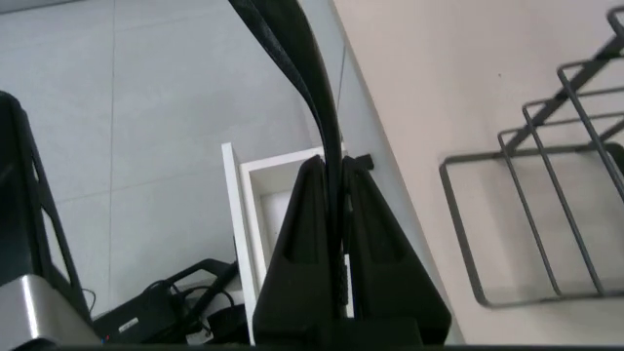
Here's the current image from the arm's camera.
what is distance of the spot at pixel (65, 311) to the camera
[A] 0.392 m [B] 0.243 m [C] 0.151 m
[B]

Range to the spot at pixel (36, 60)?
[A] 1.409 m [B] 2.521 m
[A]

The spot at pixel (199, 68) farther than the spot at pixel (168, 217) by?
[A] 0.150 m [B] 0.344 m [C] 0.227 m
[C]

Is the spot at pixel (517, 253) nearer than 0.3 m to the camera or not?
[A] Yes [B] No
[A]

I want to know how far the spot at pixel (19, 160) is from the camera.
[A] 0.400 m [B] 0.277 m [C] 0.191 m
[B]

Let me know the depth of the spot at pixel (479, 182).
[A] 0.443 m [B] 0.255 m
[B]

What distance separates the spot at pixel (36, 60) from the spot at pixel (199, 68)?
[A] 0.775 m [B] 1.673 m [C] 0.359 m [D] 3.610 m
[A]

